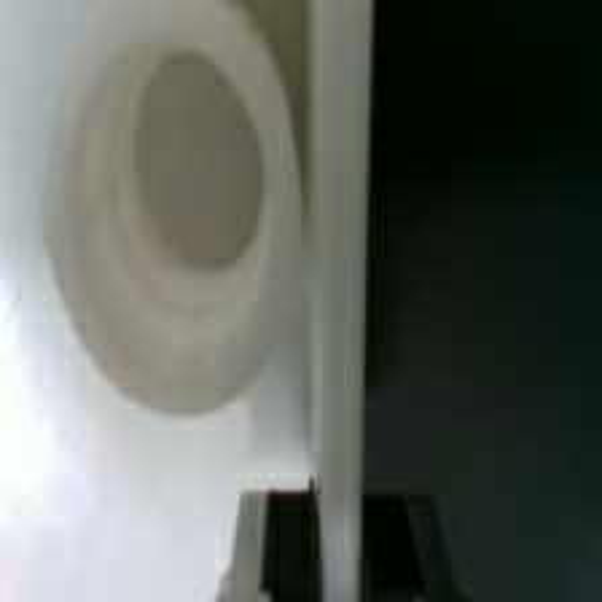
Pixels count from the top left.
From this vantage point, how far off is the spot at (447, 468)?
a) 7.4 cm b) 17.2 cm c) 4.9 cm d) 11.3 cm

d) 11.3 cm

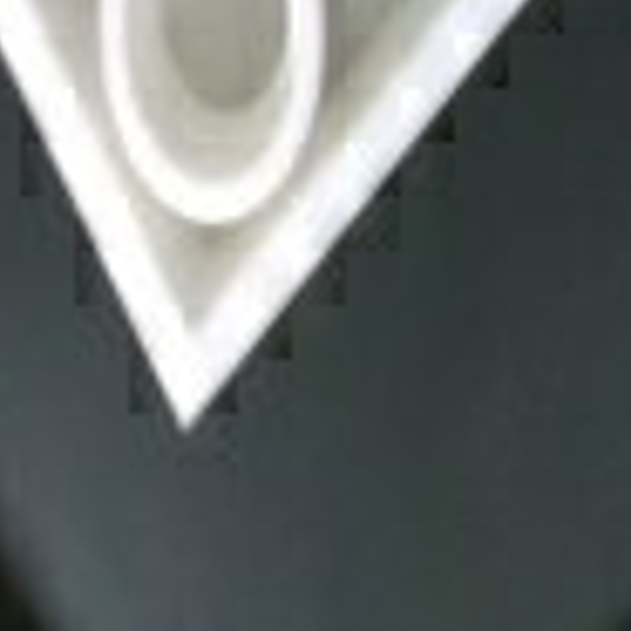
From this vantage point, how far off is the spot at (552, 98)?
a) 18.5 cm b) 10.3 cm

a) 18.5 cm

